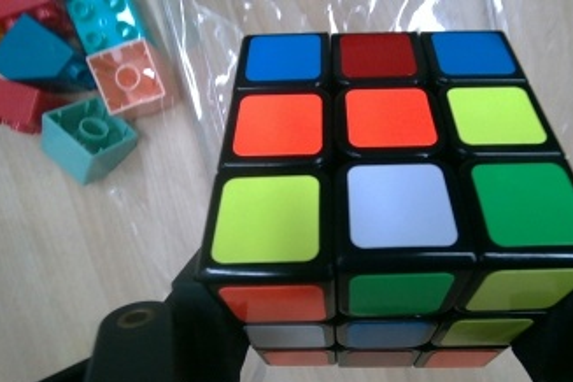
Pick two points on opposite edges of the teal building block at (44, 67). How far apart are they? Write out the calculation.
True span ≈ 2.6 cm
Edge pixels: (33, 84), (63, 41)
Span in pixels = √((63 − 33)² + (84 − 41)²) = 52 px
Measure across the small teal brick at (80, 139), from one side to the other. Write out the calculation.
True span ≈ 3.6 cm
Edge pixels: (58, 162), (106, 114)
Span in pixels = √((106 − 58)² + (162 − 114)²) = 68 px
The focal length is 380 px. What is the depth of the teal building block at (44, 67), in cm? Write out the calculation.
Distance from the camera = focal length × true span ÷ span in pixels = 380 × 2.6 ÷ 52 = 19.0 cm
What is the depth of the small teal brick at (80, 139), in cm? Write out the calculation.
Distance from the camera = focal length × true span ÷ span in pixels = 380 × 3.6 ÷ 68 = 20.1 cm
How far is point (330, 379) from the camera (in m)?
0.25
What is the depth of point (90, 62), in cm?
19.3
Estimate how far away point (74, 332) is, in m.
0.23
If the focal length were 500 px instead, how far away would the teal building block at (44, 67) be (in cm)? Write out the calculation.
Distance from the camera = focal length × true span ÷ span in pixels = 500 × 2.6 ÷ 52 = 25.0 cm
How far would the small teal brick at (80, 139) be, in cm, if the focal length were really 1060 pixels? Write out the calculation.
Distance from the camera = focal length × true span ÷ span in pixels = 1060 × 3.6 ÷ 68 = 56.1 cm
